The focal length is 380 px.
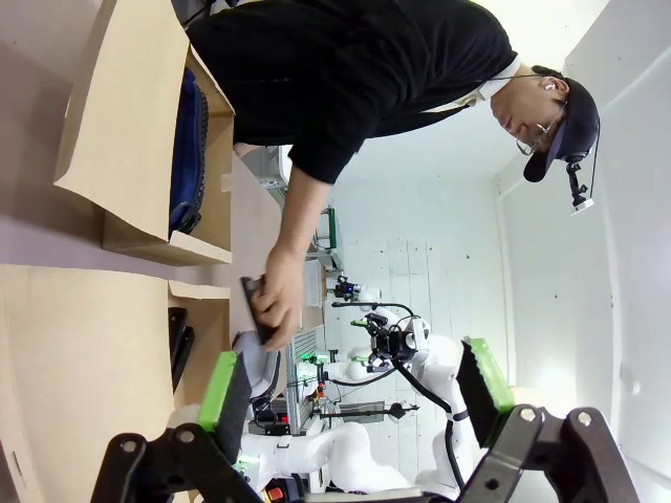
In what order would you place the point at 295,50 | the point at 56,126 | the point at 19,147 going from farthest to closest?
1. the point at 295,50
2. the point at 56,126
3. the point at 19,147

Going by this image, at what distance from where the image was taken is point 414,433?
3356 millimetres

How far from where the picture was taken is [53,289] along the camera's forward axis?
0.643 feet

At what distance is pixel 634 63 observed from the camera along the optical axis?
134.2 centimetres

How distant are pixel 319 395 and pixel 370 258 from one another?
1.615 m

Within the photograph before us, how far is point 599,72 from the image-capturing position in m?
1.683

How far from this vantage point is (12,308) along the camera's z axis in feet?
0.528

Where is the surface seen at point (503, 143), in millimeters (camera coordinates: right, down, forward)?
(1477, -1001, 3014)

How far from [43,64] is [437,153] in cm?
338.4

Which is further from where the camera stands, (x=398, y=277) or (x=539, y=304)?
(x=398, y=277)

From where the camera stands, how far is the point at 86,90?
16.3 cm

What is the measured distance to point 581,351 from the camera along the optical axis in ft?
7.007

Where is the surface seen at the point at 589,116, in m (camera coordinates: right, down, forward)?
(0.472, -0.260, 0.560)

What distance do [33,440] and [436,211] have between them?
383.9 cm

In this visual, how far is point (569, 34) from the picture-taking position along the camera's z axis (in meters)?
1.766

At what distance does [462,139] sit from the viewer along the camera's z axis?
3.064 m

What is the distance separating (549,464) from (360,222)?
379.0 cm

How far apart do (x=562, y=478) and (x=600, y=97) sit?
97.02 inches

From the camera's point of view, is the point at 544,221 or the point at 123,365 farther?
the point at 544,221

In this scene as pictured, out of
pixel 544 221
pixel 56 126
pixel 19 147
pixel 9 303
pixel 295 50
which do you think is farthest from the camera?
pixel 544 221

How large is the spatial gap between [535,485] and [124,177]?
3.443 meters

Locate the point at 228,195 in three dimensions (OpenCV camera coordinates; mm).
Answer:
(-154, -88, 525)

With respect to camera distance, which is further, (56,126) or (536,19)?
(536,19)
